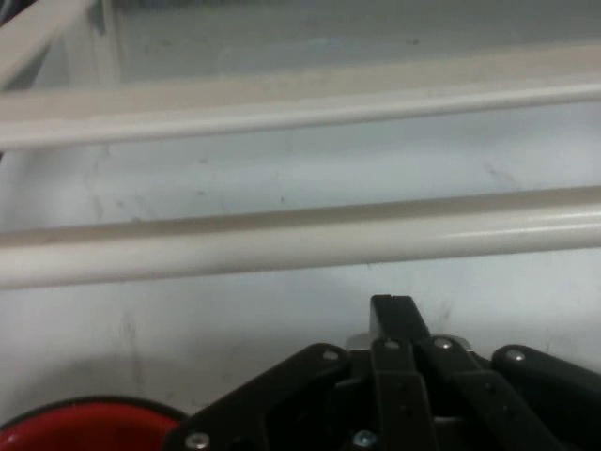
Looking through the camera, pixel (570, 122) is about 0.329 meters away.
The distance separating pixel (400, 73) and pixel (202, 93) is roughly 0.057 meters.
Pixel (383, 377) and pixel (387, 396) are 0.007 meters apart.
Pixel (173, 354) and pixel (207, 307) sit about 0.029 meters from each other.
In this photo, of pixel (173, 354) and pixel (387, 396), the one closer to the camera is pixel (387, 396).
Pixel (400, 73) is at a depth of 0.162 meters.
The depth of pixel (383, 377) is 0.114 meters.
